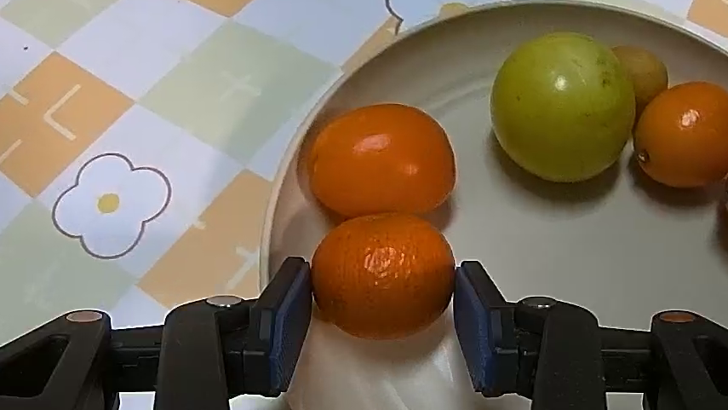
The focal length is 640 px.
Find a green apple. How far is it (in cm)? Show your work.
Position in the image: (564, 91)
Opposite edges: (562, 33), (562, 181)
Size in pixels = 181 − 33 = 148 px
Real size ≈ 4.6 cm
Depth = focal length × real size ÷ size in pixels = 640 × 4.6 ÷ 148 = 19.9 cm
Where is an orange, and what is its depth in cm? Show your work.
Position in the image: (380, 272)
Opposite edges: (376, 215), (390, 338)
Size in pixels = √((390 − 376)² + (338 − 215)²) = 124 px
Real size ≈ 3.0 cm
Depth = focal length × real size ÷ size in pixels = 640 × 3.0 ÷ 124 = 15.5 cm
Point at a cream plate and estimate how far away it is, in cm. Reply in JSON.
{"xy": [630, 249], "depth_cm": 19.3}
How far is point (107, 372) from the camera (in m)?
0.090
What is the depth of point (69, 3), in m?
0.267
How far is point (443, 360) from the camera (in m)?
0.171
